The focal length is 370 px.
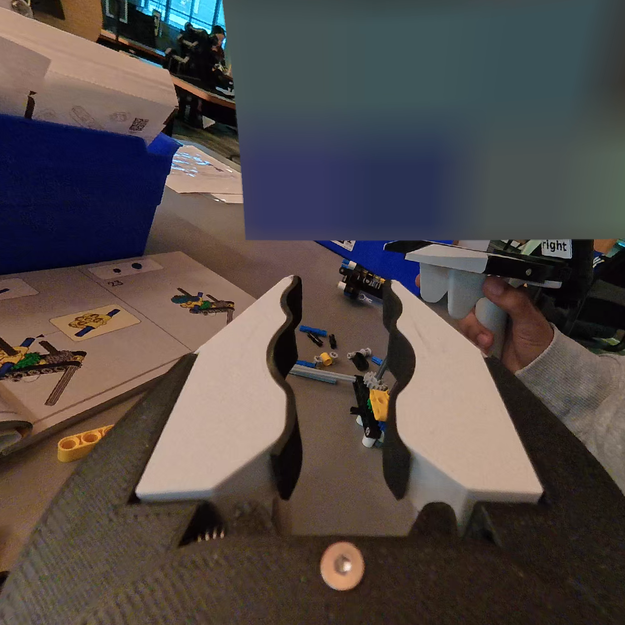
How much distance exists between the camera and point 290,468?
0.073m

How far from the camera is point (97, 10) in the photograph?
1.255 feet

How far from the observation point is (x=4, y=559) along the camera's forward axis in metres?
0.135

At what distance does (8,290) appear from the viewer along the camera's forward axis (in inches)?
9.60

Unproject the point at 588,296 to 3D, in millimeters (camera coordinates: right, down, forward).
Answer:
(1187, -66, 1431)

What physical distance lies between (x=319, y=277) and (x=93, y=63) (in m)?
0.270

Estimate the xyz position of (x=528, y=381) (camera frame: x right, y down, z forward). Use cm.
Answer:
(20.1, 6.4, 31.4)

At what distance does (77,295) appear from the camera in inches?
10.24

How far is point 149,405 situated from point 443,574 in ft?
0.214

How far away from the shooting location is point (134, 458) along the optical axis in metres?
0.072

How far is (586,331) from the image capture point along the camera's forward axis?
1.532 metres

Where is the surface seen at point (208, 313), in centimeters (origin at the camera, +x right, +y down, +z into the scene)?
(-7.6, 0.2, 29.2)

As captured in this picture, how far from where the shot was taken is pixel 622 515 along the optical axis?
54 millimetres

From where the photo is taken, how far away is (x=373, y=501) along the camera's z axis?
19.5 centimetres

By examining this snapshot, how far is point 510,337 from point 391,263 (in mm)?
198
